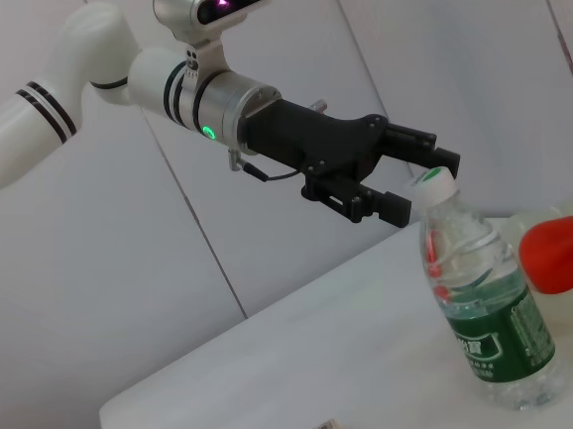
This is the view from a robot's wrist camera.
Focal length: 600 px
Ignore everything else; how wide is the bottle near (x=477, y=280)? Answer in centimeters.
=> 6.0 cm
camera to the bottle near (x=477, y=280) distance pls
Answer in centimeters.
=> 41.5 cm
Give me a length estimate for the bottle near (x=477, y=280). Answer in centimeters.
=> 18.2 cm
